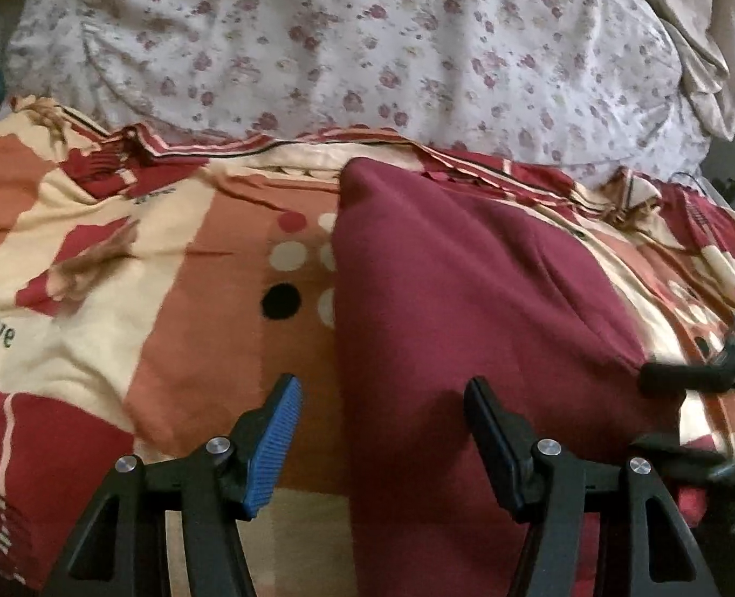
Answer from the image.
Please compare the point at column 327, row 237 and the point at column 427, row 587 and say which is nearer to the camera. Tell me briefly.
The point at column 427, row 587.

Please compare the point at column 292, row 233 and the point at column 262, row 514 and say which is nearer to the camera. Tell me briefly.
The point at column 262, row 514.

Please compare the point at column 395, row 40 and the point at column 514, row 444 and say which is nearer to the camera. Tell me briefly.
The point at column 514, row 444.

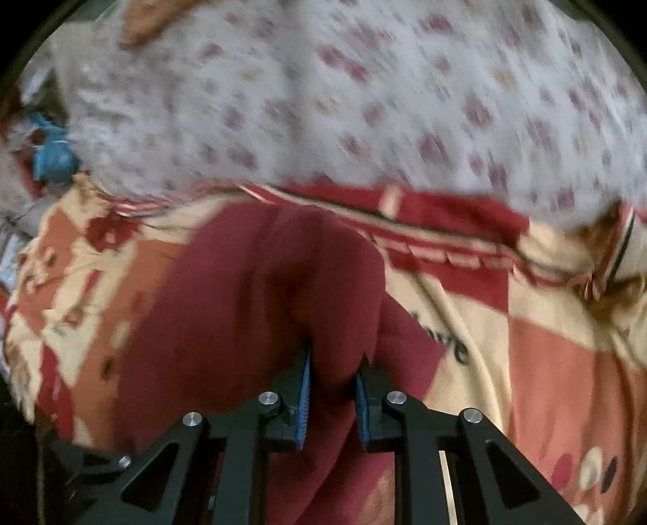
Please compare the point at column 453, row 138 and the point at column 232, row 422 and say which is nearer to the camera. Tell me briefly.
The point at column 232, row 422.

Please compare the point at column 260, row 149 and the point at column 227, row 298 and say which is nearer to the camera. Tell me briefly.
The point at column 227, row 298.

Please compare the point at column 476, row 385 and the point at column 237, row 350 and say which is nearer to the camera. Tell me briefly.
The point at column 237, row 350.

